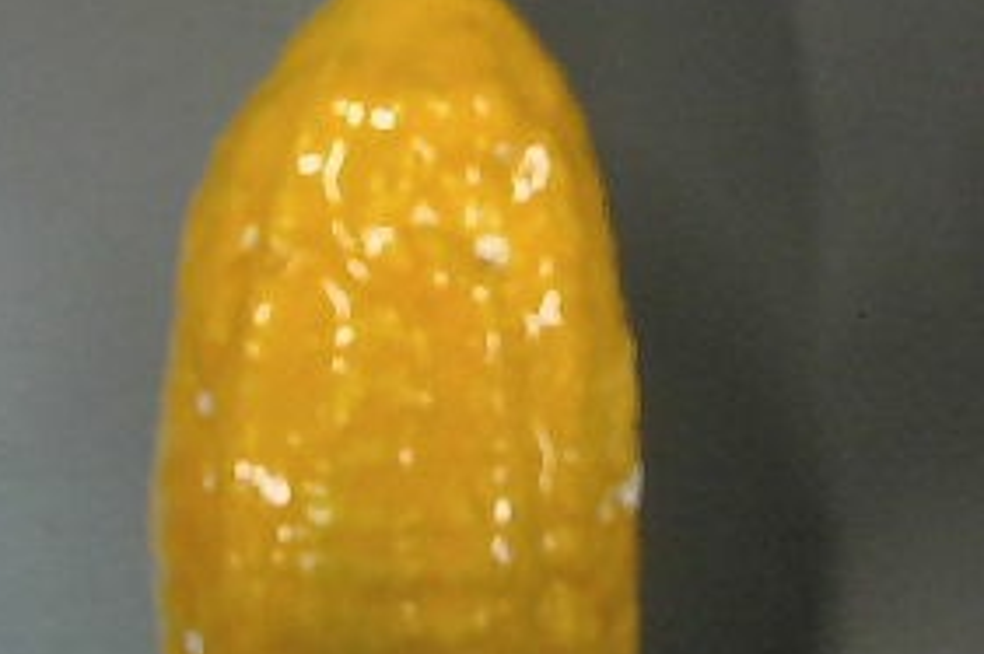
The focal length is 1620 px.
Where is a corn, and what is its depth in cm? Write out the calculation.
Position in the image: (393, 522)
Opposite edges: (155, 522), (635, 522)
Span in the image = 635 - 155 = 480 px
Physical span ~ 4.0 cm
Depth = focal length * physical span / span in the image = 1620 * 4.0 / 480 = 13.5 cm
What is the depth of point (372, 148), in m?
0.130
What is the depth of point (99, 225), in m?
0.166
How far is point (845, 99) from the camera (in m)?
0.160
